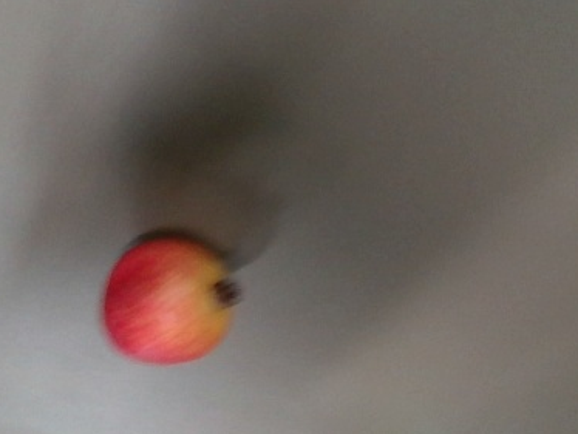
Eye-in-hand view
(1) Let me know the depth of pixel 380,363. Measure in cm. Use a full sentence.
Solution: From where the picture was taken, pixel 380,363 is about 43.9cm away.
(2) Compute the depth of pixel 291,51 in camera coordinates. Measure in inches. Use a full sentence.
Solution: From the viewpoint of this photo, pixel 291,51 is 11.5in away.
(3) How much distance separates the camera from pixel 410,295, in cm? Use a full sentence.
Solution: Pixel 410,295 lies at roughly 39.2cm from the camera.
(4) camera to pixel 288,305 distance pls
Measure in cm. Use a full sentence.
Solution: Measured from the camera, pixel 288,305 is 40.0cm away.
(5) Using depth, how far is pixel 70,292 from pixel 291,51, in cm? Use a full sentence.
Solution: From pixel 70,292 to pixel 291,51 it is 22.5cm.
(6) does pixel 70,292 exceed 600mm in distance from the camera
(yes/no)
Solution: No.
